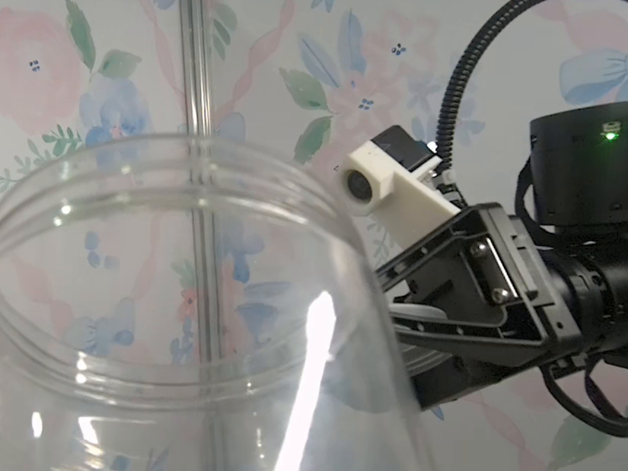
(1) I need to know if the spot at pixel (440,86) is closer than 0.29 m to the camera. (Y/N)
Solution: N
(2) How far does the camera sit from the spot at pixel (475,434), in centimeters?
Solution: 74.6
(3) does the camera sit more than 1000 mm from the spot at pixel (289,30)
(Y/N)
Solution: N
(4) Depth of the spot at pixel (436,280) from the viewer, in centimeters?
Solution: 27.3
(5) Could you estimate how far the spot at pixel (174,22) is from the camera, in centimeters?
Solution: 80.5
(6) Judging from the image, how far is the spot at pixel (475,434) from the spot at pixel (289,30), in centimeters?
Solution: 58.9
